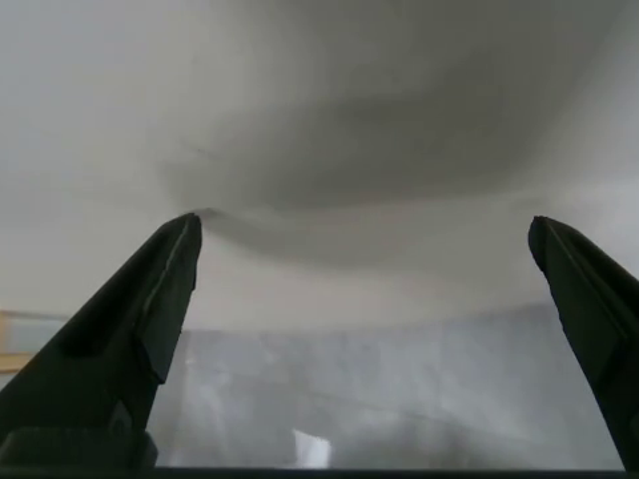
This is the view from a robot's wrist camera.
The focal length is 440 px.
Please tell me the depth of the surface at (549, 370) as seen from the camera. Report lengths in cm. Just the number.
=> 60
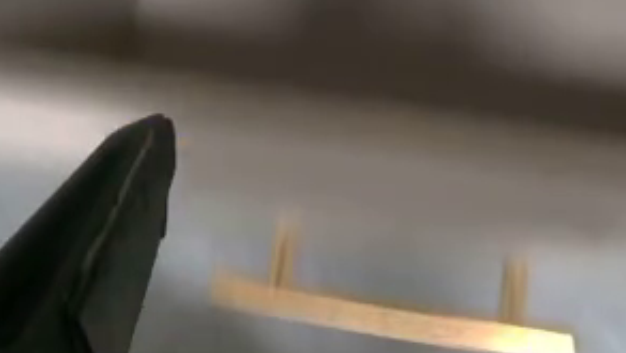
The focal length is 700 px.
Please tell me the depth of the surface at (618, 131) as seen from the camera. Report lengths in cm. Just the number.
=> 33
